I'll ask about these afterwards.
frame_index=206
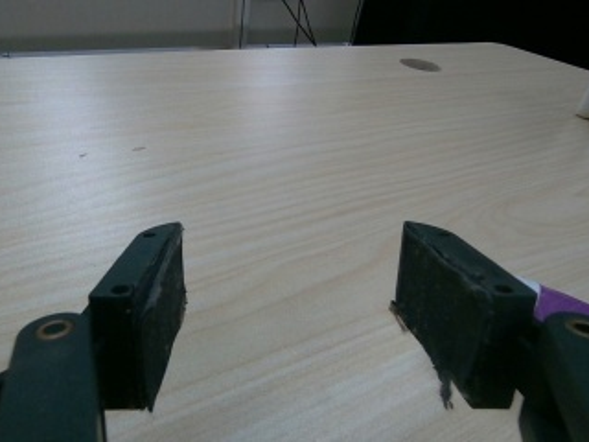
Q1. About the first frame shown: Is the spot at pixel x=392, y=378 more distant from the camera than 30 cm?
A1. No

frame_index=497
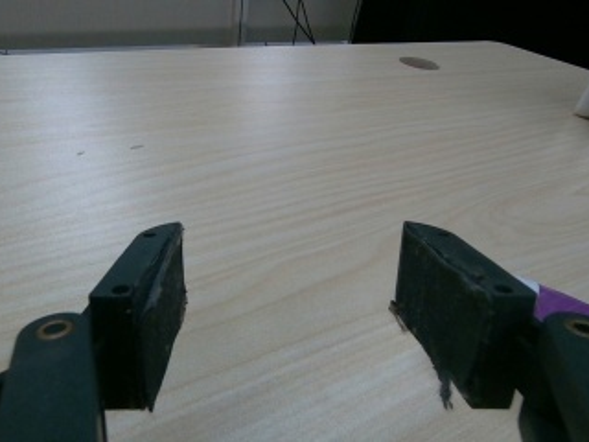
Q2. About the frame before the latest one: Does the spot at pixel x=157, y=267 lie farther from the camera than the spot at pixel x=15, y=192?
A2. No

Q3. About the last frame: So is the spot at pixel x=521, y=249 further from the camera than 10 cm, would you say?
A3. Yes

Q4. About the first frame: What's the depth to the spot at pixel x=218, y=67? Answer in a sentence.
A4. The spot at pixel x=218, y=67 lies at roughly 38.4 cm from the camera.

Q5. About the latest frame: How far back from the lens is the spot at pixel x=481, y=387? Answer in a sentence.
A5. The scene depth at the spot at pixel x=481, y=387 is 7.5 cm.

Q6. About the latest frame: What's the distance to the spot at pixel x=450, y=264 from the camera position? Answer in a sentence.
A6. The depth of the spot at pixel x=450, y=264 is 8.3 cm.

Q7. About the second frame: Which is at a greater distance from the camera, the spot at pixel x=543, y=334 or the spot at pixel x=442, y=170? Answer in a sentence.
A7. Of the two, the spot at pixel x=543, y=334 and the spot at pixel x=442, y=170, the farther is the spot at pixel x=442, y=170.

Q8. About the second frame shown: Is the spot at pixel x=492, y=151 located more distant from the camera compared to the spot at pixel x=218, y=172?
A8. Yes

